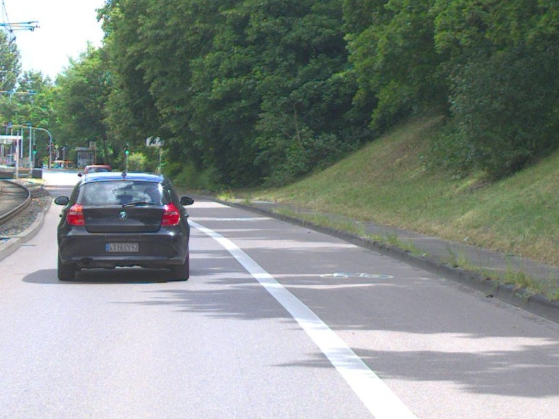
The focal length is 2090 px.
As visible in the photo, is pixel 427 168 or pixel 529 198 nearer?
pixel 529 198

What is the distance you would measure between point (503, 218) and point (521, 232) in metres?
3.07

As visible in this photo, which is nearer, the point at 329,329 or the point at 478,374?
the point at 478,374

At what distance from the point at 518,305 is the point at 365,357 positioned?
695 cm

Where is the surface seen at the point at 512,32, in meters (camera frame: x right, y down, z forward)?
(5.37, -4.06, 48.32)

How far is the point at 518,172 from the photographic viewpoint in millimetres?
46709

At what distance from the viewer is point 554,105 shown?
45710 millimetres

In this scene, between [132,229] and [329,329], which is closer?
[329,329]

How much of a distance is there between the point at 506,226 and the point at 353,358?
20.7 meters

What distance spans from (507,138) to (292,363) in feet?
100

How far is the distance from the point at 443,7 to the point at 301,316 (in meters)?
35.7

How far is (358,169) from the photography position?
77.8m

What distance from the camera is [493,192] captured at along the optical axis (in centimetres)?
4610

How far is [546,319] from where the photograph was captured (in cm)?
2122

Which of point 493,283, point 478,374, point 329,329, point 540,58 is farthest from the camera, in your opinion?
point 540,58

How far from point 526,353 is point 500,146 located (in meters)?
30.4

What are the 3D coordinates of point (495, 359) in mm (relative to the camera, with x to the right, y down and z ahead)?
(1710, 1182, 16657)

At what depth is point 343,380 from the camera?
48.9ft

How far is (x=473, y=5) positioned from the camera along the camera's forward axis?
46010 mm

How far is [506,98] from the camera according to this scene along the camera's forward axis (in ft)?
150

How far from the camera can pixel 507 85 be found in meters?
45.8

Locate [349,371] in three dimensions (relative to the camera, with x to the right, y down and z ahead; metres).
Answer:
(0.52, 1.20, 15.61)

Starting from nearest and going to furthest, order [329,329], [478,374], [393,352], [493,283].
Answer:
[478,374], [393,352], [329,329], [493,283]
